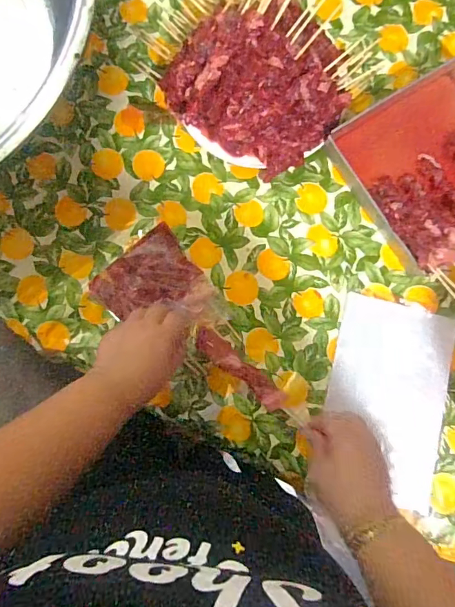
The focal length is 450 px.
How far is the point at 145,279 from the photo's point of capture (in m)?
0.60

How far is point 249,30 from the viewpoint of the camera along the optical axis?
51.5 cm

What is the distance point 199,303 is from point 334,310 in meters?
0.19

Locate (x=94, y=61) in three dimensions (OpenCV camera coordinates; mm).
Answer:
(-202, -368, 637)

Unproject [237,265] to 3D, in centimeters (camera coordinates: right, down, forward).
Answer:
(1.2, -5.7, 64.0)

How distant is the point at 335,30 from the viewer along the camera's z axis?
666 mm

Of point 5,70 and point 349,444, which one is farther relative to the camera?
point 5,70

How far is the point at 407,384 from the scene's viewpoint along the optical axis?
0.64m

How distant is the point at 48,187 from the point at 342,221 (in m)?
0.43

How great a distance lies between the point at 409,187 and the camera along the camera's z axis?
2.098 feet

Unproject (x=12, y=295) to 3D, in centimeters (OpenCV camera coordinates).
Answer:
(-30.1, -1.4, 61.0)

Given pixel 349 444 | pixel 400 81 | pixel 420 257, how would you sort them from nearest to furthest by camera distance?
1. pixel 349 444
2. pixel 420 257
3. pixel 400 81

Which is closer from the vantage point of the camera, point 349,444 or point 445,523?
point 349,444

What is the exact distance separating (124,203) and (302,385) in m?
0.36

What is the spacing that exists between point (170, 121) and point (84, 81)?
0.473 feet

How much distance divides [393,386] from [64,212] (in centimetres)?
51.9

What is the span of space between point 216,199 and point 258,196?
61mm

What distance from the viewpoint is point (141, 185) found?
25.06 inches

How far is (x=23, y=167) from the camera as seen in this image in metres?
0.62

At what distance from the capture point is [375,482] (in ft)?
1.57

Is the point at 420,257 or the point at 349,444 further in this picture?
the point at 420,257

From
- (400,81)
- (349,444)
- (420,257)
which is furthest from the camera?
(400,81)

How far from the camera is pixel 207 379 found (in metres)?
0.62
